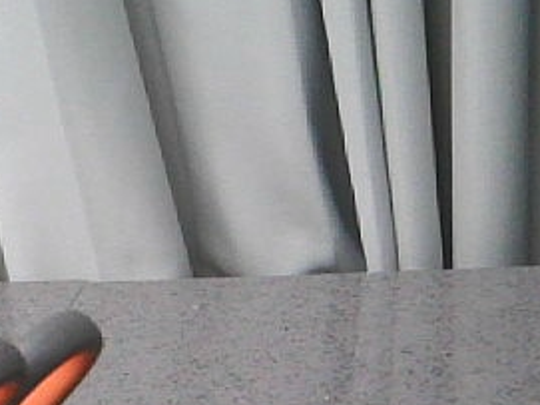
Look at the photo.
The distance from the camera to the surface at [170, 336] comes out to 560 millimeters.
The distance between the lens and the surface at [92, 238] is 650 millimeters.
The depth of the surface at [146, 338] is 559 millimeters.
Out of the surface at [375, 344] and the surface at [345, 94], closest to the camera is the surface at [375, 344].
